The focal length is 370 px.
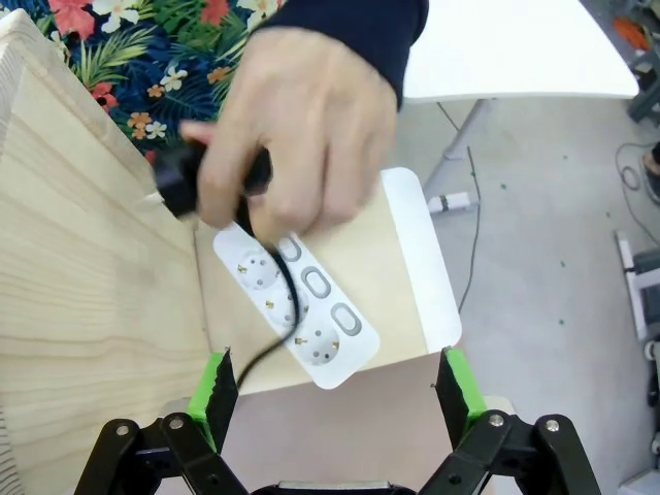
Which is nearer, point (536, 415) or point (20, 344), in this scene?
point (20, 344)

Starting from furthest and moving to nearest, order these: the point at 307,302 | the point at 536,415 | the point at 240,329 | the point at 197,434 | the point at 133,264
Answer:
the point at 536,415, the point at 240,329, the point at 307,302, the point at 133,264, the point at 197,434

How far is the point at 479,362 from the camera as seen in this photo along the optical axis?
49.82 inches

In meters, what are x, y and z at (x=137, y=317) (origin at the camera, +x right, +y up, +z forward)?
(-0.119, -0.037, 0.209)

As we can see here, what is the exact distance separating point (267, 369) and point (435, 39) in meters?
0.557

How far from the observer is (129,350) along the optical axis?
0.188 meters

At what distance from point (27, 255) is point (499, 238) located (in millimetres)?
1491

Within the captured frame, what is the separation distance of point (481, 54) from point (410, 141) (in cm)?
96.8

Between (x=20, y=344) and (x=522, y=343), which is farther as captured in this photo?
(x=522, y=343)

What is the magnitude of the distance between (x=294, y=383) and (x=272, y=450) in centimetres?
10.2

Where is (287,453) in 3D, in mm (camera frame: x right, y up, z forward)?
(-48, -218, 373)

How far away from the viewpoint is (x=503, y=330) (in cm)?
129.2

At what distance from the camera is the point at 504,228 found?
1384 millimetres

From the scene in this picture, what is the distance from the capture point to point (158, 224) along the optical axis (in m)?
0.274

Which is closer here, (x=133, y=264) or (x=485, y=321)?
(x=133, y=264)

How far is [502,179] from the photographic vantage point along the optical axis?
56.46 inches

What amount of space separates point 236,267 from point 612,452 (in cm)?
181.1

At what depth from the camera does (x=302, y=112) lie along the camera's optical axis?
15.7cm

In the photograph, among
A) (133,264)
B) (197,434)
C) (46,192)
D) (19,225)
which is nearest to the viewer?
(197,434)

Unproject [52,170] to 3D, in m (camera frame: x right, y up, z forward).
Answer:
(-0.128, 0.040, 0.135)

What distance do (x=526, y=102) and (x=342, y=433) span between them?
1772 millimetres

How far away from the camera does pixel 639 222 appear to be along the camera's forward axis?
1.416m

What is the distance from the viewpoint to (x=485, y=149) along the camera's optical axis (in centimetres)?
146.7
